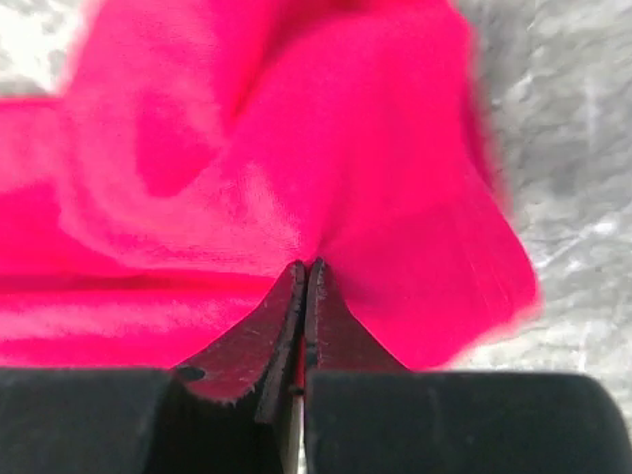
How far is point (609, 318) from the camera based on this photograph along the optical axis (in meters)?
0.225

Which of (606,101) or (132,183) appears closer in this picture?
(606,101)

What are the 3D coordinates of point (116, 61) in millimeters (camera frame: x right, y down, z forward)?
(-87, -77, 231)

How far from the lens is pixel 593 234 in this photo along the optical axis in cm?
21.5

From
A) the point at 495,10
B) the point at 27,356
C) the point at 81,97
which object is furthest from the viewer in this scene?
the point at 27,356

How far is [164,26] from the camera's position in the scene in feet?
0.711

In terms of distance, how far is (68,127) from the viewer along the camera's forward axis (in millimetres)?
251

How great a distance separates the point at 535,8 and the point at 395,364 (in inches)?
6.64

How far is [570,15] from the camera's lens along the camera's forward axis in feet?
0.625

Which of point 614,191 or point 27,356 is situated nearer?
point 614,191

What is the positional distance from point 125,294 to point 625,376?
0.230 m

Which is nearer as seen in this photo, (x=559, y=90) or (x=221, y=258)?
(x=559, y=90)

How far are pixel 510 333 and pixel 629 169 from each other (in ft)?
0.281

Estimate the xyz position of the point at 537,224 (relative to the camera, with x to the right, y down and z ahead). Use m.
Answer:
(0.092, -0.006, 0.220)

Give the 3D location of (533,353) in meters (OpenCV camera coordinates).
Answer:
(0.097, 0.052, 0.239)

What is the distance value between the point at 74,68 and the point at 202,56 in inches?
2.95

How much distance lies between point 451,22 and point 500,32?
0.78 inches

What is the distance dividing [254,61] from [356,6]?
0.152 feet

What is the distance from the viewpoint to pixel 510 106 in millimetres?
207

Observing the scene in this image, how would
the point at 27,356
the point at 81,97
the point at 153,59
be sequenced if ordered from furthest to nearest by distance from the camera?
1. the point at 27,356
2. the point at 81,97
3. the point at 153,59

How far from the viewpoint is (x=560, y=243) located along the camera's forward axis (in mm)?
220

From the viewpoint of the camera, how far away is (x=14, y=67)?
25.9 cm

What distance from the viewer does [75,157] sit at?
0.821 ft
